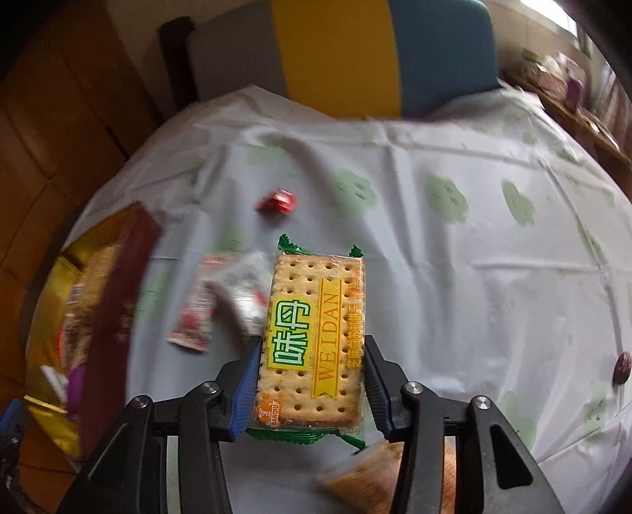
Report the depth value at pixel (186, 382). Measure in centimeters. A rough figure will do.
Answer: ~15 centimeters.
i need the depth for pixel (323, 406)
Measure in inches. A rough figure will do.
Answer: ~4 inches.
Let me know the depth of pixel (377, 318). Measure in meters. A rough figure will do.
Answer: ~0.16 meters.
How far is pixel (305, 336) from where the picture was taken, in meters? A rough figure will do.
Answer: ~0.11 meters.
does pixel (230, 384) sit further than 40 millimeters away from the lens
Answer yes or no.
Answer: Yes.
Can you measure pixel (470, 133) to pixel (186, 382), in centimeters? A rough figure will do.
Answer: ~45 centimeters.
